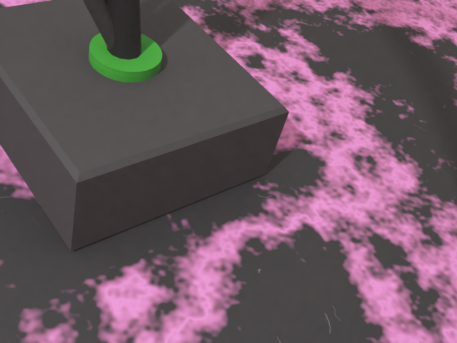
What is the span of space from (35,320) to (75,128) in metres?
0.066

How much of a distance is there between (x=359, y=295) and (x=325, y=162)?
0.246 feet

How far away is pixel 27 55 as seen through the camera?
0.784ft

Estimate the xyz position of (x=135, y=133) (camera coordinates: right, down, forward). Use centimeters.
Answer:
(-3.3, -1.3, 22.1)

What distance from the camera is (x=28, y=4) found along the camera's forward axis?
0.263 meters

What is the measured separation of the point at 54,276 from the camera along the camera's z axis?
0.219 meters

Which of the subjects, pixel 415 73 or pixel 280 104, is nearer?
pixel 280 104

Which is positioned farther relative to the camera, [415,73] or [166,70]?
[415,73]

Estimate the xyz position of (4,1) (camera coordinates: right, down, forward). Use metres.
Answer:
(-0.119, -0.091, 0.332)

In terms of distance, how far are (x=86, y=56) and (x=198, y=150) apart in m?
0.061

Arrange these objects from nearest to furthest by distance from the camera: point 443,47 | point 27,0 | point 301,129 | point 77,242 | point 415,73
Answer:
point 77,242, point 301,129, point 27,0, point 415,73, point 443,47

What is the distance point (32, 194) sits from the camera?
0.797 ft

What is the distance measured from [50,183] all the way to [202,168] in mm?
58

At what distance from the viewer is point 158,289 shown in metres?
0.225

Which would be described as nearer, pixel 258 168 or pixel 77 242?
pixel 77 242

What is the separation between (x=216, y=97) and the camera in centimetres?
24.7

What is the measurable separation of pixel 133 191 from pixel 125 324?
46mm

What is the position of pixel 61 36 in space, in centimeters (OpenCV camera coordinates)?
(-6.8, -5.5, 25.3)

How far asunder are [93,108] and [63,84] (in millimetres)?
17

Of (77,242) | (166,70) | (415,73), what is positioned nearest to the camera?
(77,242)

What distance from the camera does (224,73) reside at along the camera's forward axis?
0.260 metres

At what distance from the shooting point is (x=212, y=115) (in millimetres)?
239

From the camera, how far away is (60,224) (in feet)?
0.742
